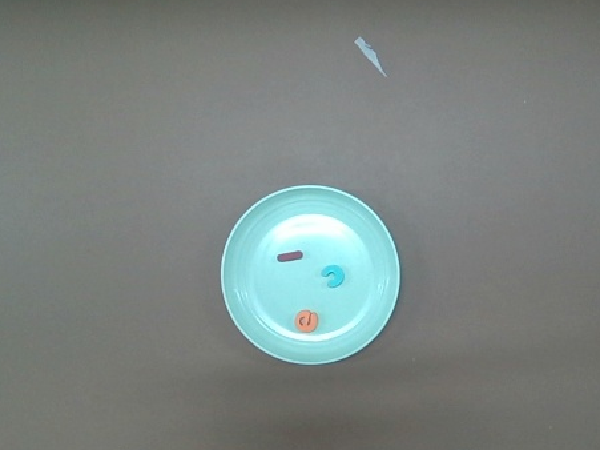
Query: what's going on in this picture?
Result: a pale green plate sits on a plain brownish-grey surface with a few small colourful pieces on it, and a thin pale scrap lies off to the side.
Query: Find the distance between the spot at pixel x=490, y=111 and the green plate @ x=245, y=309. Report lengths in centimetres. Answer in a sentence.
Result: The 3D distance between the spot at pixel x=490, y=111 and the green plate @ x=245, y=309 comes to 35.6 centimeters.
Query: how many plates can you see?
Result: there's just one plate.
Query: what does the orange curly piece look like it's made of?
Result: plastic or foam, most likely
